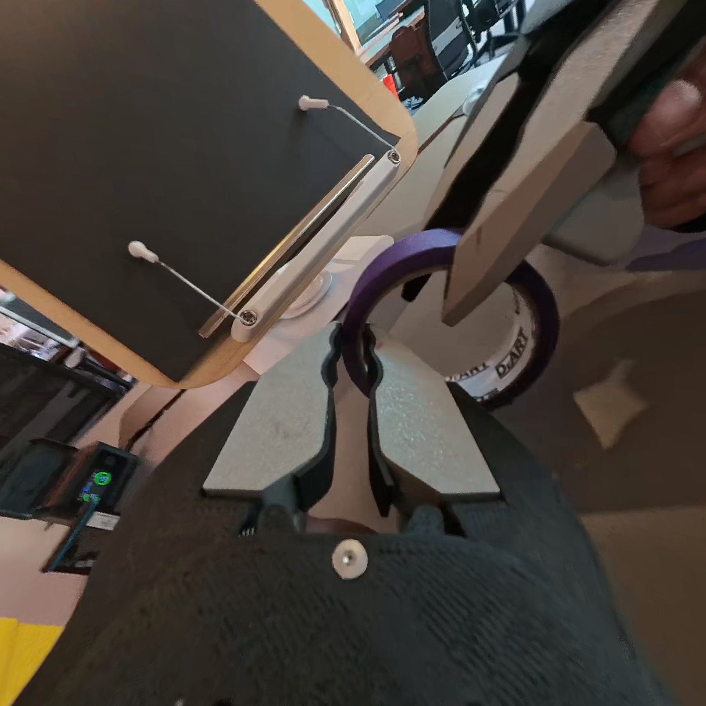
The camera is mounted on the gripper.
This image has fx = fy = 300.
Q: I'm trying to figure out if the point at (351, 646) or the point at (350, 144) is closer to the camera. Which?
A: point at (351, 646)
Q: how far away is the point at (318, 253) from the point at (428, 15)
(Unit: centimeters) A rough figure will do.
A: 265
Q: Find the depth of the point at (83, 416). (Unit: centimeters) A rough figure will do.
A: 134
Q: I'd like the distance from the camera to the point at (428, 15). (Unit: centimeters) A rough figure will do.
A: 185
